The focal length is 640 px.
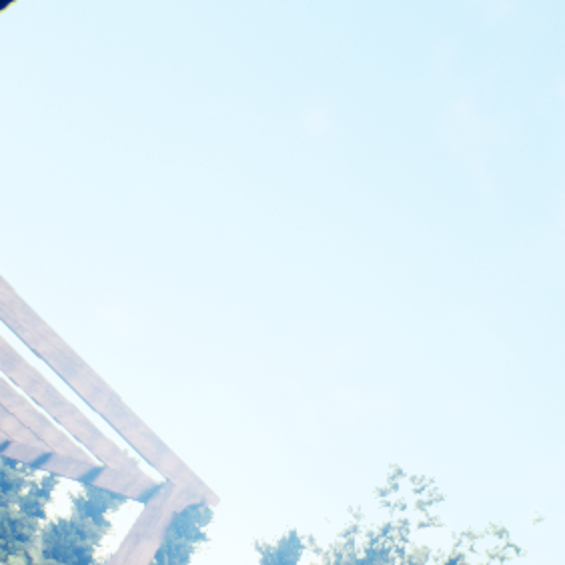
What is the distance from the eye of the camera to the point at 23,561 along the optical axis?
3865 centimetres

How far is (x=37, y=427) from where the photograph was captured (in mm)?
5049

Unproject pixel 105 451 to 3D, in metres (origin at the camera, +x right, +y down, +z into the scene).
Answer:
(-1.35, 1.30, 4.62)

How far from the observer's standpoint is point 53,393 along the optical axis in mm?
4347

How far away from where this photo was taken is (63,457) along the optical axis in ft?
16.7

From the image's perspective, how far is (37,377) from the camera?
4.27 meters

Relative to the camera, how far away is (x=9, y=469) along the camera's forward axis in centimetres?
5243

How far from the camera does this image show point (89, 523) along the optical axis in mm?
41520

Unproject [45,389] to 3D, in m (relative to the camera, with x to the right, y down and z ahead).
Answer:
(-1.67, 0.77, 4.31)

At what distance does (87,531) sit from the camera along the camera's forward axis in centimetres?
4070

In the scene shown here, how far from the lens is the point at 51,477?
47.9m

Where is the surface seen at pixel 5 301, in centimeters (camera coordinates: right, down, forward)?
(-149, 12, 335)
